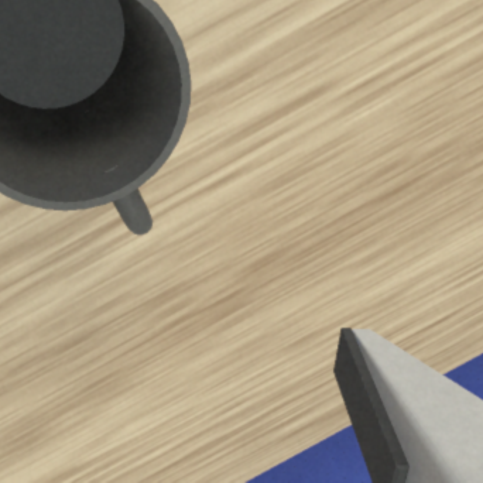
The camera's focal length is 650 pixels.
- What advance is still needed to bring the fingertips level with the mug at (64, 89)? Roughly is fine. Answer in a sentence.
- Ignoring sideways offset, the mug at (64, 89) is ahead of the fingertips along the approach axis by 21cm.
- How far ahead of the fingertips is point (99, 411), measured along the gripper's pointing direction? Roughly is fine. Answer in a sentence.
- In the pointing direction, the distance still to close between the jaws and point (99, 411) is 21cm.
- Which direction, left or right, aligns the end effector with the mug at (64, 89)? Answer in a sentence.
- Relative to the gripper, the mug at (64, 89) is on the left.
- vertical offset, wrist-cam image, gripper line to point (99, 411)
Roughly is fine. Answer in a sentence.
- On the wrist cam picture, point (99, 411) is away from where the fingers aim, vertically, by 22cm down.
